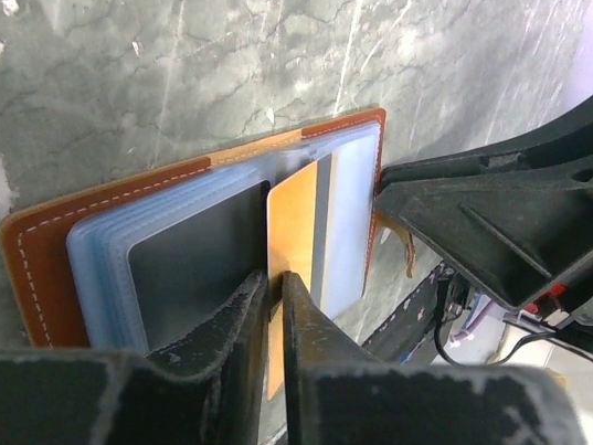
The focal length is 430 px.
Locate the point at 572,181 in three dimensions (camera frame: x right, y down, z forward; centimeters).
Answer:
(10.6, -1.6, 16.6)

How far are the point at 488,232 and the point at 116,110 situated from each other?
157 millimetres

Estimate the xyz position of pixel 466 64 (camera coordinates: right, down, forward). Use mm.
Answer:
(102, -95, 261)

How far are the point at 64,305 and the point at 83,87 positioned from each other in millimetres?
51

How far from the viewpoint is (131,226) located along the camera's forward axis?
10.2 centimetres

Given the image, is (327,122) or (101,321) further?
(327,122)

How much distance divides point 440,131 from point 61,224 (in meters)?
0.224

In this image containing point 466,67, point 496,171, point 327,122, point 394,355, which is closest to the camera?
point 394,355

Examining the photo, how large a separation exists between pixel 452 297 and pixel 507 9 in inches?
8.71

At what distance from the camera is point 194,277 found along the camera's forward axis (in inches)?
4.79

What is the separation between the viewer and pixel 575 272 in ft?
0.611

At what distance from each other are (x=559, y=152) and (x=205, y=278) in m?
0.171

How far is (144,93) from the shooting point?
108 mm

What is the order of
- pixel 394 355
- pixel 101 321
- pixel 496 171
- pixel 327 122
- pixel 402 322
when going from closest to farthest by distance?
1. pixel 394 355
2. pixel 101 321
3. pixel 327 122
4. pixel 496 171
5. pixel 402 322

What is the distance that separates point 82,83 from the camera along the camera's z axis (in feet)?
0.316

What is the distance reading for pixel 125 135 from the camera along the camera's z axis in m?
0.108

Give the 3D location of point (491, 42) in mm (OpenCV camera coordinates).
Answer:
(128, -118, 284)

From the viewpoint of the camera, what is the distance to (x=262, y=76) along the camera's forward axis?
13.7 cm

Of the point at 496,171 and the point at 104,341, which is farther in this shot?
the point at 496,171

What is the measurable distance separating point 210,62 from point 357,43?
2.90 inches

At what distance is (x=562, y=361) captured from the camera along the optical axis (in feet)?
2.572

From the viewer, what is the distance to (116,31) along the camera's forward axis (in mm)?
98

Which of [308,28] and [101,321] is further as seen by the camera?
[308,28]
